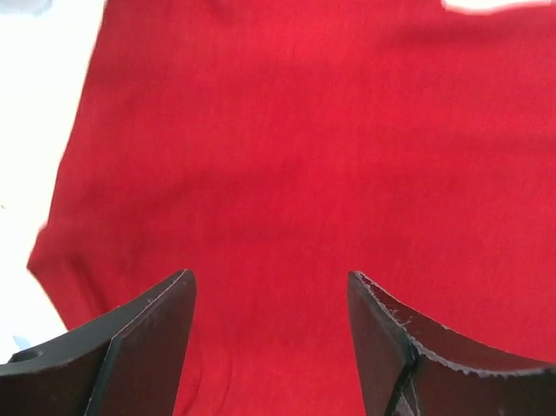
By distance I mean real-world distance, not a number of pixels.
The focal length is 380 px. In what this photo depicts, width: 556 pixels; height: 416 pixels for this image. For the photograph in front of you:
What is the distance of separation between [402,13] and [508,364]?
236 mm

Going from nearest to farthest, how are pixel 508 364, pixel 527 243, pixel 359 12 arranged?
pixel 508 364 → pixel 359 12 → pixel 527 243

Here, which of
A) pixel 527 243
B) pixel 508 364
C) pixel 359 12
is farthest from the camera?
pixel 527 243

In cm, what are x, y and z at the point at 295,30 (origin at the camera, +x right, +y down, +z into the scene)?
(1.1, -11.0, 23.6)

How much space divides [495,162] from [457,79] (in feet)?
0.202

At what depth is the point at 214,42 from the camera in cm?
23.5

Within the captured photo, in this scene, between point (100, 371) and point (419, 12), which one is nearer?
point (100, 371)

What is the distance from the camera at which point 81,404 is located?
0.219ft

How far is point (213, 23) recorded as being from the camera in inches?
9.21

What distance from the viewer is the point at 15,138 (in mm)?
240

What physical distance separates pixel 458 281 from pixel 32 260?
0.927 ft

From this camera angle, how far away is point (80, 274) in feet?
0.800

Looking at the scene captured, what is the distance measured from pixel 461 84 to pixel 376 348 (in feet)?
0.679

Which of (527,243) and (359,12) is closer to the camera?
(359,12)

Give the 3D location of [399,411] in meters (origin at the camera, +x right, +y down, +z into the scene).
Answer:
(0.026, 0.044, 0.080)

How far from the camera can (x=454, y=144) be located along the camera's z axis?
0.808 feet

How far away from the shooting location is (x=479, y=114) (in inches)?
9.64

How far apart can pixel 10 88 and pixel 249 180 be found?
15.6 centimetres

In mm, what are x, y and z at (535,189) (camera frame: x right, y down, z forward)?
(178, -13, 255)

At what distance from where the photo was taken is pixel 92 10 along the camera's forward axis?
0.769 ft

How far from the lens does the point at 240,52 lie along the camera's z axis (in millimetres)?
236

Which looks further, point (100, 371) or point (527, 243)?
point (527, 243)

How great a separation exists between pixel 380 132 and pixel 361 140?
0.043 feet
